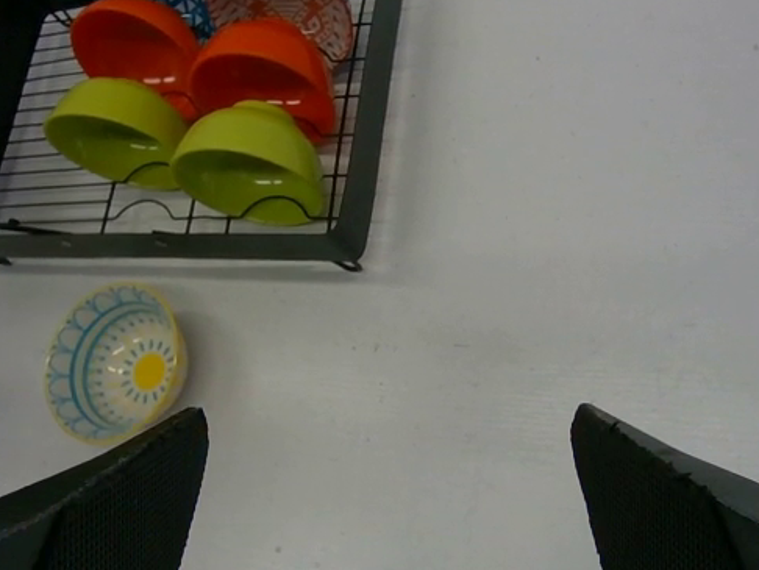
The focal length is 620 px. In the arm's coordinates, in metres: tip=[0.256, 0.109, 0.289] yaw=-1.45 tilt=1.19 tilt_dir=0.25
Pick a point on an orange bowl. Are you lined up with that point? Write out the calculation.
Orange bowl: pixel (263, 58)
Going straight down, the gripper lands at: (520, 478)
Gap right in the image ≈ -0.142 m
Gap up in the image ≈ 0.272 m
Image right, in the arm's axes = (cos(yaw), sin(yaw)) = (cos(-1.45), sin(-1.45)) = (0.121, -0.993)
Image up, in the arm's axes = (-sin(yaw), cos(yaw)) = (0.993, 0.121)
Move = gap right · image right + gap up · image up = -0.142 · (0.121, -0.993) + 0.272 · (0.993, 0.121) = (0.253, 0.174) m
New position = tip + move = (0.256, 0.109) + (0.253, 0.174) = (0.509, 0.283) m
Length of the move = √(0.253² + 0.174²) = 0.307 m
Lined up (within 0.02 m)? 0.307 ≥ 0.02, so no
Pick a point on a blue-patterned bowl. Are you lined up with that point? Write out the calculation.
Blue-patterned bowl: pixel (117, 363)
Going straight down, the gripper lands at: (520, 478)
Gap right in the image ≈ -0.322 m
Gap up in the image ≈ 0.097 m
Image right, in the arm's axes = (cos(yaw), sin(yaw)) = (cos(-1.45), sin(-1.45)) = (0.121, -0.993)
Image up, in the arm's axes = (-sin(yaw), cos(yaw)) = (0.993, 0.121)
Move = gap right · image right + gap up · image up = -0.322 · (0.121, -0.993) + 0.097 · (0.993, 0.121) = (0.057, 0.331) m
New position = tip + move = (0.256, 0.109) + (0.057, 0.331) = (0.313, 0.440) m
Length of the move = √(0.057² + 0.331²) = 0.336 m
Lined up (within 0.02 m)? 0.336 ≥ 0.02, so no
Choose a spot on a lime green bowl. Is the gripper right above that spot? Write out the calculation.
Lime green bowl: pixel (127, 119)
Going straight down, the gripper lands at: (520, 478)
Gap right in the image ≈ -0.254 m
Gap up in the image ≈ 0.250 m
Image right, in the arm's axes = (cos(yaw), sin(yaw)) = (cos(-1.45), sin(-1.45)) = (0.121, -0.993)
Image up, in the arm's axes = (-sin(yaw), cos(yaw)) = (0.993, 0.121)
Move = gap right · image right + gap up · image up = -0.254 · (0.121, -0.993) + 0.250 · (0.993, 0.121) = (0.218, 0.282) m
New position = tip + move = (0.256, 0.109) + (0.218, 0.282) = (0.474, 0.391) m
Length of the move = √(0.218² + 0.282²) = 0.356 m
Lined up (within 0.02 m)? 0.356 ≥ 0.02, so no
